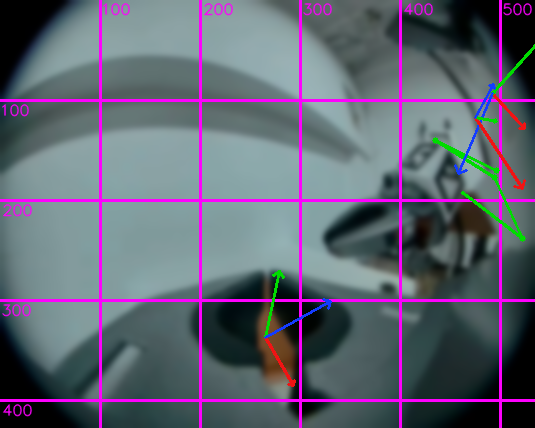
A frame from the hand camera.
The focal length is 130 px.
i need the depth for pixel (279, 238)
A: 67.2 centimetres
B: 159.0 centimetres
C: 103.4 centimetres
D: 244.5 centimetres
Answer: A: 67.2 centimetres
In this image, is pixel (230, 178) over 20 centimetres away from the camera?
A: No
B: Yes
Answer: B: Yes
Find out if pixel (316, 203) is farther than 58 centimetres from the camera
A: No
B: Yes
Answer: B: Yes
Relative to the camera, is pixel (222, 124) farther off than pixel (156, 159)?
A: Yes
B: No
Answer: A: Yes
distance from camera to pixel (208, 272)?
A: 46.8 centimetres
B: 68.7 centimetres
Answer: A: 46.8 centimetres
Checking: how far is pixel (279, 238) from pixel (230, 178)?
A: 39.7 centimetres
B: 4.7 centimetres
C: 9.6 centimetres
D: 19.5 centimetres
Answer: A: 39.7 centimetres
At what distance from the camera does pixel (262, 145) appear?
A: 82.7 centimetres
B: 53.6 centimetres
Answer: B: 53.6 centimetres
